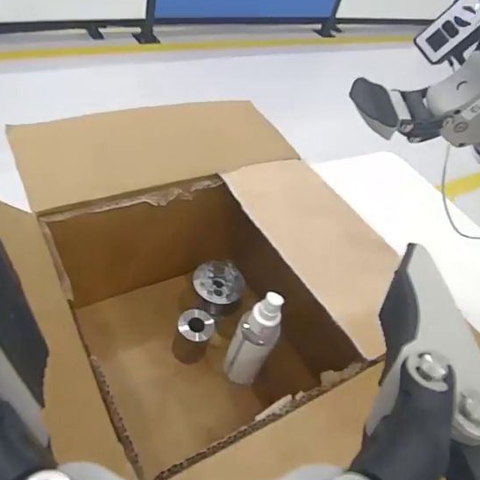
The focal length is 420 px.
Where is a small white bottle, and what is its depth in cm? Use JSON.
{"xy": [257, 334], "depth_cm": 37.8}
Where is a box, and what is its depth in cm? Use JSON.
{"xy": [133, 197], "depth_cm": 40.0}
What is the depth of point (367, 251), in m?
0.395
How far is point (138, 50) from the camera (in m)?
2.461
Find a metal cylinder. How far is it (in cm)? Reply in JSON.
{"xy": [195, 331], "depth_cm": 44.3}
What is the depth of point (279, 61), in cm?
268.7
